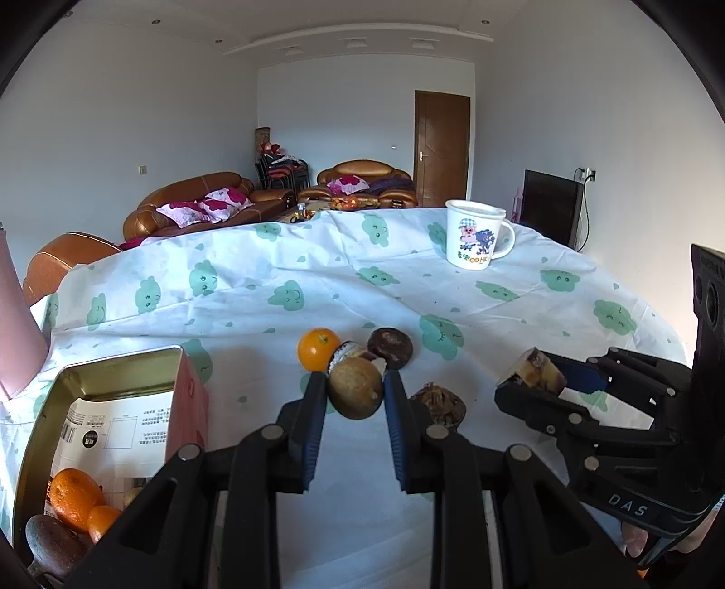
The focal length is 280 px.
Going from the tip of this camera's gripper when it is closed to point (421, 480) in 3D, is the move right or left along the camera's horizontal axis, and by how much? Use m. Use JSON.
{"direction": "right", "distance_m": 0.019}

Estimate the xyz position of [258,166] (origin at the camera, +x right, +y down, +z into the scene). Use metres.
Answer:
(-1.497, -2.245, 3.719)

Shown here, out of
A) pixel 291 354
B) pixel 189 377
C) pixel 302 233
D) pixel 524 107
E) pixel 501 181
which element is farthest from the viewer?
pixel 501 181

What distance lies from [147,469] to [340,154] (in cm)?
455.0

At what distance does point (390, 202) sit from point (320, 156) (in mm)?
1685

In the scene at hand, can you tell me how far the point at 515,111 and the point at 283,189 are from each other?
3.11m

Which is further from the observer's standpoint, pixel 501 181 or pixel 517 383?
pixel 501 181

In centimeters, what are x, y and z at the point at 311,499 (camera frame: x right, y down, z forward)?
(-2.5, 10.9, 13.2)

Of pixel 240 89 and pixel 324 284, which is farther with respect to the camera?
pixel 240 89

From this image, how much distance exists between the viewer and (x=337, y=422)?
18.2cm

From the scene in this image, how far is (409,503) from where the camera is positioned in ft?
0.42

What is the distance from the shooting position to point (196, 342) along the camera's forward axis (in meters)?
0.24

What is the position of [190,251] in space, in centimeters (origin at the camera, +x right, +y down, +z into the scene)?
(-24.6, -8.8, 35.7)

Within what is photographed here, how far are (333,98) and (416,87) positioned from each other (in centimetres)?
130.2

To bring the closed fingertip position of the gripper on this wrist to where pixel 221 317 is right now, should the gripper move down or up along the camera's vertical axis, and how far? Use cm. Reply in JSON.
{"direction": "up", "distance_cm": 2.6}

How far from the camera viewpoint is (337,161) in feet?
12.95

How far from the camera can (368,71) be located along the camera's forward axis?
10.228ft

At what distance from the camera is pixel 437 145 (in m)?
3.61

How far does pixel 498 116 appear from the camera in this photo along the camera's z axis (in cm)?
247.2

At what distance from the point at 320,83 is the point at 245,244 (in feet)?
15.05

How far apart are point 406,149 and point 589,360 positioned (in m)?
4.43

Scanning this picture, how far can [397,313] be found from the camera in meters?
0.29

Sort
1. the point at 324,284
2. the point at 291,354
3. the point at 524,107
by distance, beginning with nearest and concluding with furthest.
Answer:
the point at 291,354, the point at 324,284, the point at 524,107

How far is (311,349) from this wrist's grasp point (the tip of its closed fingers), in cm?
8.1

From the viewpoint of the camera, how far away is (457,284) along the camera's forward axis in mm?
362

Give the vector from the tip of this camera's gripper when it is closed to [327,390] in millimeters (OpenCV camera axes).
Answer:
(-12, 0, -15)
